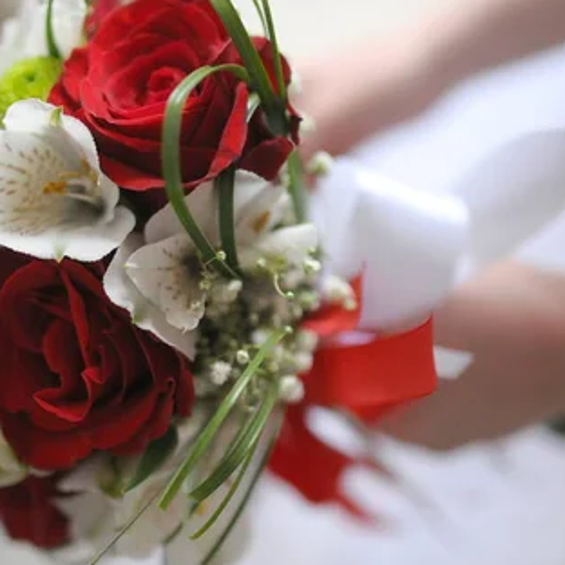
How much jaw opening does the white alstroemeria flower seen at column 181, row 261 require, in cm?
6
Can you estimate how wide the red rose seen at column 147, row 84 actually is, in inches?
3
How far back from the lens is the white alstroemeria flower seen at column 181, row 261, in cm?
42
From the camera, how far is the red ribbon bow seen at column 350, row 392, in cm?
47
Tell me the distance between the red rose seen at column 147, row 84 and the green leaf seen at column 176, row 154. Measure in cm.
4
